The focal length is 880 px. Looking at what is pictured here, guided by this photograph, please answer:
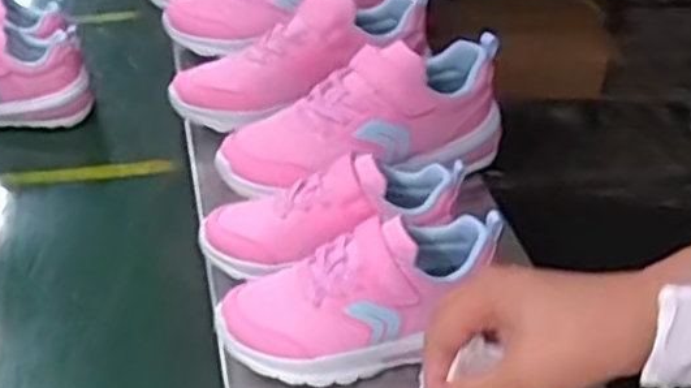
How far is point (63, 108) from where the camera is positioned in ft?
2.926

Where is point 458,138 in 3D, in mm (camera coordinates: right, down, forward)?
(99, -49, 792)

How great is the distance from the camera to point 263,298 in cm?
61.7

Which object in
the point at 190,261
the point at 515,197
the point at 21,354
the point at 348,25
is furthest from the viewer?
the point at 515,197

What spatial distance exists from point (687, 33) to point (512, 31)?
59.1 cm

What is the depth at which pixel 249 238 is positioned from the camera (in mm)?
677

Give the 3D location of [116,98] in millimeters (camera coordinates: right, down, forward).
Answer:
(-254, -106, 961)

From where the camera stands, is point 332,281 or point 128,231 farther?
point 128,231

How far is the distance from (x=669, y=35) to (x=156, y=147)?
146.3 cm

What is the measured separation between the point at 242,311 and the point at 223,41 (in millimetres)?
434

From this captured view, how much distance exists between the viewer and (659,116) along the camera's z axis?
6.900 ft

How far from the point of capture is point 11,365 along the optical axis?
0.660m

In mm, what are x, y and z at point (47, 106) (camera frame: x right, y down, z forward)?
(-307, -91, 889)

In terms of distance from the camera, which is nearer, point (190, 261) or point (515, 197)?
point (190, 261)

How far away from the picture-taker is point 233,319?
24.14 inches

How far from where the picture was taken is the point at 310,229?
0.666 meters

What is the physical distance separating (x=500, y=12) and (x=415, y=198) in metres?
0.943

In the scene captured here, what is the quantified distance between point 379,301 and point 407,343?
4.3 cm

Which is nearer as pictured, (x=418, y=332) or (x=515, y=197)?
(x=418, y=332)

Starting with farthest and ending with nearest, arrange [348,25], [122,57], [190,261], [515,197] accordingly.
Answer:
[515,197] > [122,57] > [348,25] > [190,261]

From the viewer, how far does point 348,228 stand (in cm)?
65.8

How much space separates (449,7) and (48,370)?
1074mm

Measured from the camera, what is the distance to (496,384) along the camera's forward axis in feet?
1.356
